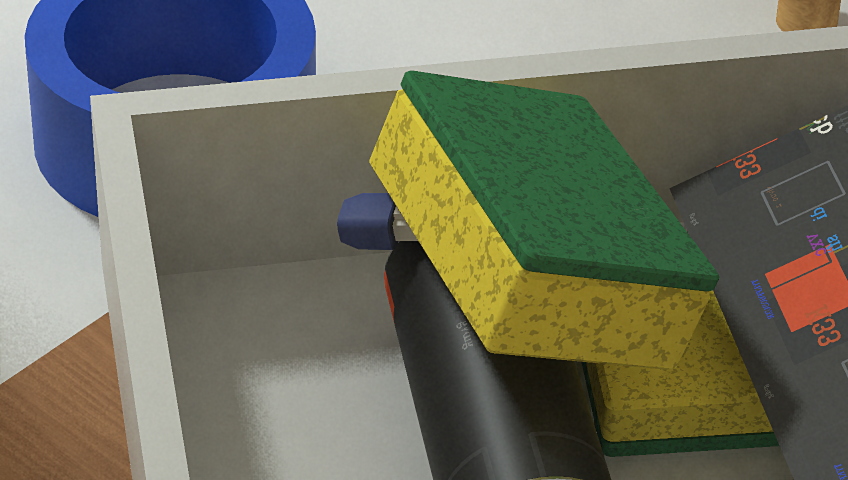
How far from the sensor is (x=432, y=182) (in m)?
0.902

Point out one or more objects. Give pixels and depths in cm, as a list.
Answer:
- sponge (541, 223): 86.7 cm

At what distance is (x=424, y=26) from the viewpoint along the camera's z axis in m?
1.116

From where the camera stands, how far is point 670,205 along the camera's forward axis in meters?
1.020

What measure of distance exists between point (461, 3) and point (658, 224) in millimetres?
255

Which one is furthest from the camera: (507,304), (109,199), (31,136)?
(31,136)

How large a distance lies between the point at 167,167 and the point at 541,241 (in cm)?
16.6

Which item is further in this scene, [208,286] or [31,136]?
[31,136]

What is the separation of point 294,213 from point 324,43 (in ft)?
0.436

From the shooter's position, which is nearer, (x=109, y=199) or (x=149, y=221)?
(x=109, y=199)

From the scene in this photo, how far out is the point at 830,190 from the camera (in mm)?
950

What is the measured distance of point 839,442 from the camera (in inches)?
34.04

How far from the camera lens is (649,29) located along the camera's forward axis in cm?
111.8

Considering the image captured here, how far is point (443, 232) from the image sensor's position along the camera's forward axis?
35.14 inches

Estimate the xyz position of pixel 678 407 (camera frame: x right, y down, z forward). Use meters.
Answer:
(0.082, 0.054, 0.924)

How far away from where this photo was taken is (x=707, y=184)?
0.979 metres

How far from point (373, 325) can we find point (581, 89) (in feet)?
0.351

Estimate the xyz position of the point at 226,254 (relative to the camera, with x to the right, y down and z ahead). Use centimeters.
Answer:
(-6.8, 0.5, 99.8)
